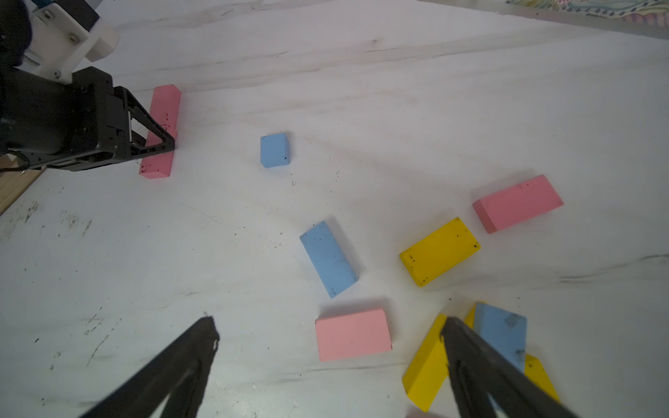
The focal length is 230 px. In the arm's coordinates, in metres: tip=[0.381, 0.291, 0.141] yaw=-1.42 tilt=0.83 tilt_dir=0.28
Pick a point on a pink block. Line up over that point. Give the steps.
Pink block: pixel (353, 334)
Where the gripper would land: (346, 313)
Error right in the picture ≈ 0.006 m
Error up in the picture ≈ -0.015 m
Picture right, in the arm's axes = (cos(yaw), sin(yaw)) = (cos(-1.42), sin(-1.42)) = (0.150, -0.989)
Picture up, in the arm's axes = (-sin(yaw), cos(yaw)) = (0.989, 0.150)
Move = error right × picture right + error up × picture up = 0.006 × (0.150, -0.989) + (-0.015) × (0.989, 0.150) = (-0.014, -0.008) m
Target = tip + move = (0.381, 0.291) + (-0.014, -0.008) = (0.367, 0.283) m
Distance to move = √((-0.014)² + (-0.008)²) = 0.016 m
Lined up before the move (within 0.02 m)? 0.016 < 0.02, so yes
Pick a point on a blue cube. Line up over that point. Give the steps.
Blue cube: pixel (274, 150)
Where the gripper would land: (346, 313)
Error right in the picture ≈ -0.076 m
Error up in the picture ≈ 0.152 m
Picture right, in the arm's axes = (cos(yaw), sin(yaw)) = (cos(-1.42), sin(-1.42)) = (0.150, -0.989)
Picture up, in the arm's axes = (-sin(yaw), cos(yaw)) = (0.989, 0.150)
Move = error right × picture right + error up × picture up = -0.076 × (0.150, -0.989) + 0.152 × (0.989, 0.150) = (0.139, 0.098) m
Target = tip + move = (0.381, 0.291) + (0.139, 0.098) = (0.520, 0.389) m
Distance to move = √(0.139² + 0.098²) = 0.170 m
Lined up before the move (within 0.02 m)? 0.170 ≥ 0.02, so no
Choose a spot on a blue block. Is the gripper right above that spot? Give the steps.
Blue block: pixel (501, 333)
Where the gripper would land: (346, 313)
Error right in the picture ≈ 0.111 m
Error up in the picture ≈ -0.010 m
Picture right, in the arm's axes = (cos(yaw), sin(yaw)) = (cos(-1.42), sin(-1.42)) = (0.150, -0.989)
Picture up, in the arm's axes = (-sin(yaw), cos(yaw)) = (0.989, 0.150)
Move = error right × picture right + error up × picture up = 0.111 × (0.150, -0.989) + (-0.010) × (0.989, 0.150) = (0.007, -0.111) m
Target = tip + move = (0.381, 0.291) + (0.007, -0.111) = (0.388, 0.180) m
Distance to move = √(0.007² + (-0.111)²) = 0.111 m
Lined up (within 0.02 m)? 0.111 ≥ 0.02, so no
